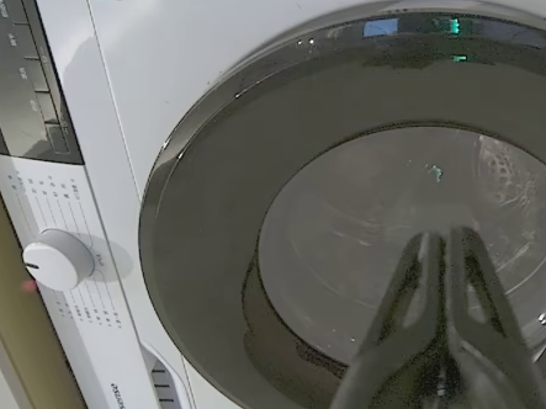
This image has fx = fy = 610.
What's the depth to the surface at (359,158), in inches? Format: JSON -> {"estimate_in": 19.4}
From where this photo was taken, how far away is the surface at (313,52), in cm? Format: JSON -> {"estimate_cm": 38.9}
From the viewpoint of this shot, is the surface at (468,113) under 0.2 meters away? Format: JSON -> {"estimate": false}
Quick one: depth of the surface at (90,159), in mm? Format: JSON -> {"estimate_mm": 543}
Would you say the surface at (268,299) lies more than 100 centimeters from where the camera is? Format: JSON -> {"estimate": false}
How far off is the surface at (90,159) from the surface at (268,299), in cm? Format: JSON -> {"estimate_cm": 19.4}
